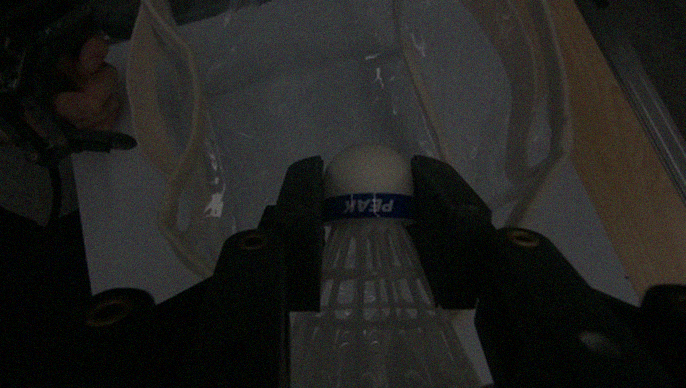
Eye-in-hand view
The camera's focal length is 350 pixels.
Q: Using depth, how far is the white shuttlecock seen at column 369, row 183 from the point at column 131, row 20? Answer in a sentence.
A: The Euclidean distance from the white shuttlecock seen at column 369, row 183 to the point at column 131, row 20 measures 11.8 inches.
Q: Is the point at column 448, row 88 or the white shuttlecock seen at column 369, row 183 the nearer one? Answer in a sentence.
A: Weighing the point at column 448, row 88 against the white shuttlecock seen at column 369, row 183 for camera distance, the nearer is the white shuttlecock seen at column 369, row 183.
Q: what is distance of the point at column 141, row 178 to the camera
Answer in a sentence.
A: Looking through the camera, the point at column 141, row 178 is about 14.4 inches away.
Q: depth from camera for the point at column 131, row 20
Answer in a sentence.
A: In camera coordinates, the point at column 131, row 20 has a depth of 11.4 inches.
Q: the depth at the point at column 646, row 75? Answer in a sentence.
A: From the look of it, the point at column 646, row 75 is 41.4 inches from the camera.
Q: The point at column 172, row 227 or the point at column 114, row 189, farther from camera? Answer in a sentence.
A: In this photo, of the point at column 172, row 227 and the point at column 114, row 189, the more distant one is the point at column 114, row 189.
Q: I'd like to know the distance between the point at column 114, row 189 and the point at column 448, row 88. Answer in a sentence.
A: A string stretched from the point at column 114, row 189 to the point at column 448, row 88 would measure 14.4 inches.
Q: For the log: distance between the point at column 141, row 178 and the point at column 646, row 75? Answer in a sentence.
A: Between the point at column 141, row 178 and the point at column 646, row 75, the distance is 53.7 inches.
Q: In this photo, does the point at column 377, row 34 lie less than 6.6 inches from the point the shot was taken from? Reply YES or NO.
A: NO
